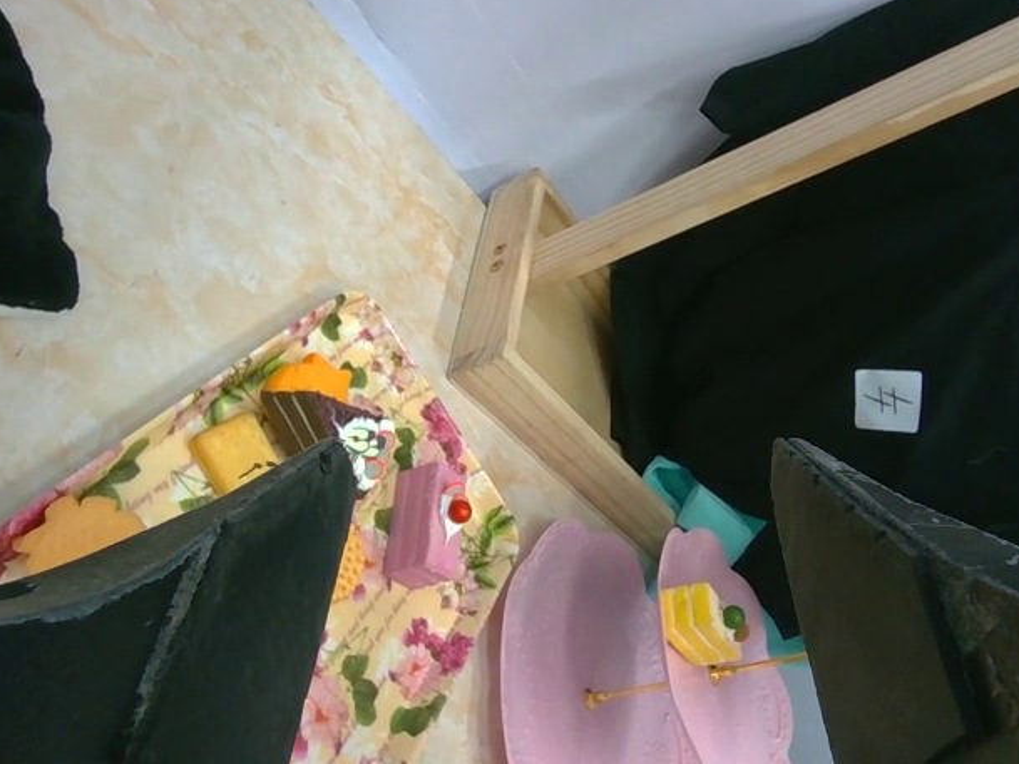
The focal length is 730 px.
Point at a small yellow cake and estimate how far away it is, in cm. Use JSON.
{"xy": [698, 634], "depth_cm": 43.5}
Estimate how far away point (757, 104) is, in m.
0.574
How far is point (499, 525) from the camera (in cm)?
50.6
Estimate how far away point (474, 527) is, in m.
0.490
